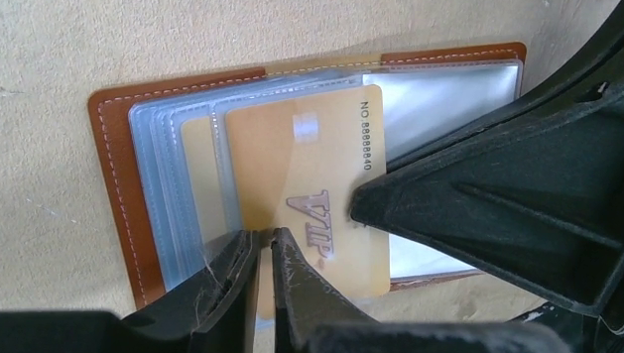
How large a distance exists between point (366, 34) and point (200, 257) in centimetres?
10.2

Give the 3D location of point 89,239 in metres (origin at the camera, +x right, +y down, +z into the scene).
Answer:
(-0.075, 0.021, 0.140)

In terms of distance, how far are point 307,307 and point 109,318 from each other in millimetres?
50

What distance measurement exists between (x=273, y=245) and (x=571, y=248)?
0.094 m

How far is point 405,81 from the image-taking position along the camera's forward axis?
160 mm

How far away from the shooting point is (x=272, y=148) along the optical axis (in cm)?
14.7

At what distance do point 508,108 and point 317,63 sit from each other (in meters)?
0.066

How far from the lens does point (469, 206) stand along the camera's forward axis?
145 millimetres

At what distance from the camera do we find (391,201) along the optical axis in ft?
0.491

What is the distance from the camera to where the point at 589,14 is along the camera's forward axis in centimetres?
20.3

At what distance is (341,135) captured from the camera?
0.151 m

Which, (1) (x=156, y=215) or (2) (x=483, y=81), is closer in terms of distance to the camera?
(1) (x=156, y=215)

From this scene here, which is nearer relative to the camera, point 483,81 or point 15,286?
point 15,286

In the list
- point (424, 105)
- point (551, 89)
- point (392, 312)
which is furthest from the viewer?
point (392, 312)

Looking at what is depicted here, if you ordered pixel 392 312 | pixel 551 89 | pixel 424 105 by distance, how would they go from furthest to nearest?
pixel 392 312 > pixel 424 105 > pixel 551 89

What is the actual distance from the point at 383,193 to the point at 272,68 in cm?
5.8

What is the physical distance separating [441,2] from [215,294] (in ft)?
0.465

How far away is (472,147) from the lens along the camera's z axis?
0.137m

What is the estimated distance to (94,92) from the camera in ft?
0.412

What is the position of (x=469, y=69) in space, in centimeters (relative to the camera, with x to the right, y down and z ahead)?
(6.3, -4.3, 17.4)

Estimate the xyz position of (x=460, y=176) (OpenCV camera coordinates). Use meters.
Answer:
(0.049, 0.000, 0.143)

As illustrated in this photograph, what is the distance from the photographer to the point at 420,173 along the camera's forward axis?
0.144m

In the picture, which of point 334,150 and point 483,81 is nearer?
point 334,150
